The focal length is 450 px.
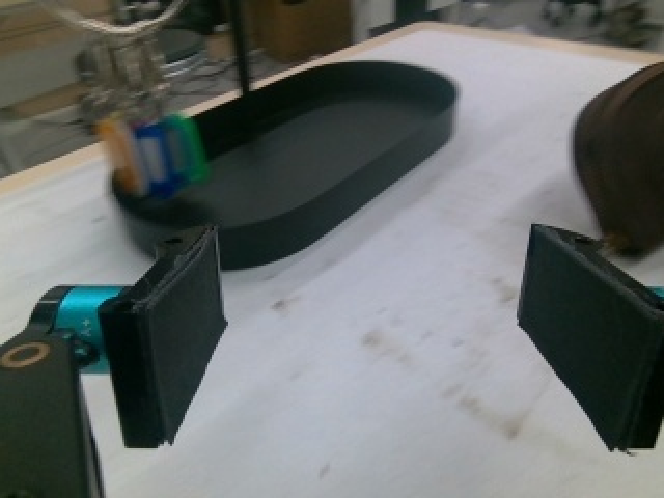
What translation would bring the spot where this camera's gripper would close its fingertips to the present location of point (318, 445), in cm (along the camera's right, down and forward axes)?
(-1.5, 6.8, 5.9)

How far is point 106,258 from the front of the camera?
269mm

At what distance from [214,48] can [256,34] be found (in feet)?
0.848

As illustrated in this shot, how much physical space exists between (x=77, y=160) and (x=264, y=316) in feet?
0.850

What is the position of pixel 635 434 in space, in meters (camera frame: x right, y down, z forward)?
(0.051, 0.031, 0.074)

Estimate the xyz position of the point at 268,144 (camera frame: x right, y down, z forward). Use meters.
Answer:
(-0.052, -0.087, 0.374)

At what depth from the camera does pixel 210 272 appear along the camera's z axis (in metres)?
0.100

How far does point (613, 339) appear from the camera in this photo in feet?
0.253

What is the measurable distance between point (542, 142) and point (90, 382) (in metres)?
0.346

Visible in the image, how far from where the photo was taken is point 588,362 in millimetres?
84

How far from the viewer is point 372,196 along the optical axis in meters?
0.299

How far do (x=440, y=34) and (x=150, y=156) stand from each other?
47.7cm

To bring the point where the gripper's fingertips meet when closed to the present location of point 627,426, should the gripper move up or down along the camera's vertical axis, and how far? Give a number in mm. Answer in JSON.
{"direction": "down", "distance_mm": 22}

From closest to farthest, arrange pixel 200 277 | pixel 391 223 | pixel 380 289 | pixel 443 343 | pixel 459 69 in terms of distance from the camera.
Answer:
pixel 200 277
pixel 443 343
pixel 380 289
pixel 391 223
pixel 459 69

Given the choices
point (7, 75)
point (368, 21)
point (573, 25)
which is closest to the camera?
point (7, 75)

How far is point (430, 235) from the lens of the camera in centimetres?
26.9

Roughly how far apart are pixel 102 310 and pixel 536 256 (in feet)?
0.298

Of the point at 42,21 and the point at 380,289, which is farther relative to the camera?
the point at 42,21

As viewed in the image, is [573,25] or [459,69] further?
[573,25]

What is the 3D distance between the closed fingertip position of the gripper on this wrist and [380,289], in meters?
0.125

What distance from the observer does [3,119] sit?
2026mm

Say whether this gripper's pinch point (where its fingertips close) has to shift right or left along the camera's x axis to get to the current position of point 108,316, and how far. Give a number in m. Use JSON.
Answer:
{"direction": "left", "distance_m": 0.045}

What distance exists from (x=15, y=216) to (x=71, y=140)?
6.133ft

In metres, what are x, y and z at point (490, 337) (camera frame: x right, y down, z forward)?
(0.074, 0.041, 0.209)

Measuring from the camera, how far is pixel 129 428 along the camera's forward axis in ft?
0.247

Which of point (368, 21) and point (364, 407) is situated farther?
point (368, 21)

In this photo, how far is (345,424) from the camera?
0.587 feet
